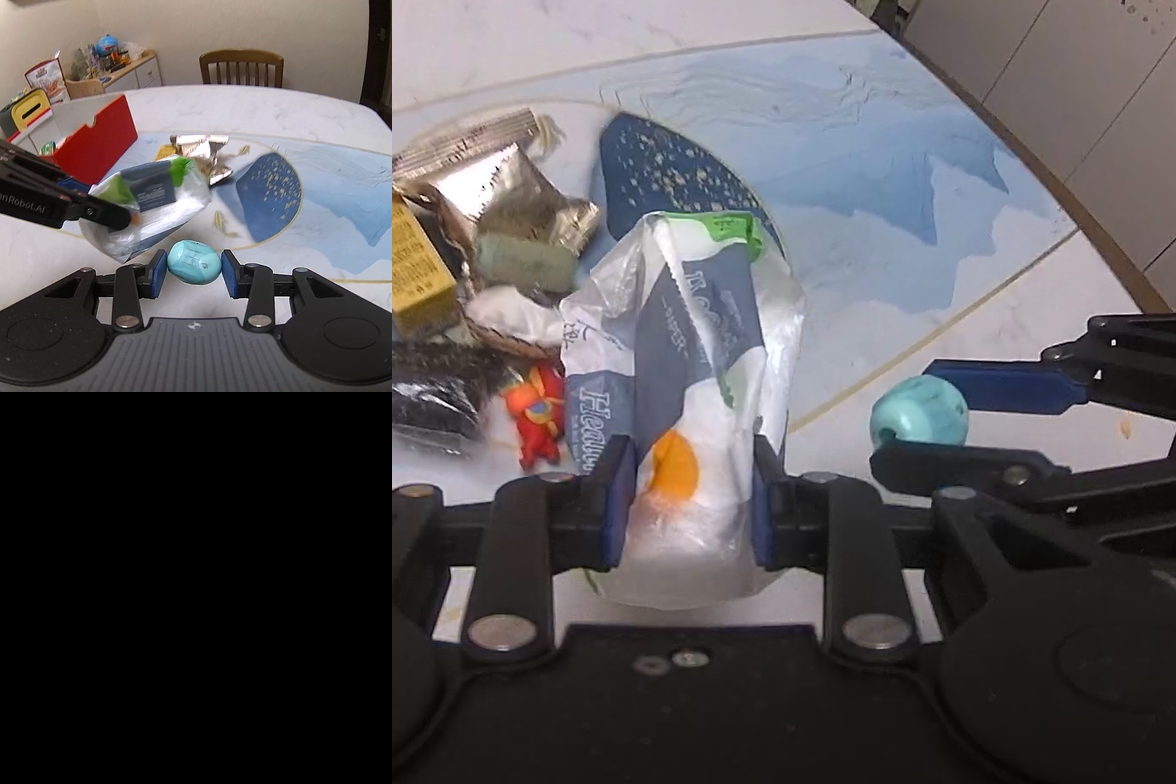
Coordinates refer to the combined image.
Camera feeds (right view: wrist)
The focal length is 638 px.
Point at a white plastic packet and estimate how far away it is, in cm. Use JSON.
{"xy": [696, 350], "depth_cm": 14.8}
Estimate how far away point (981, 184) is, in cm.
47.7
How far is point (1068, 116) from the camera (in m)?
1.69
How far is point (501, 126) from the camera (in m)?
0.31
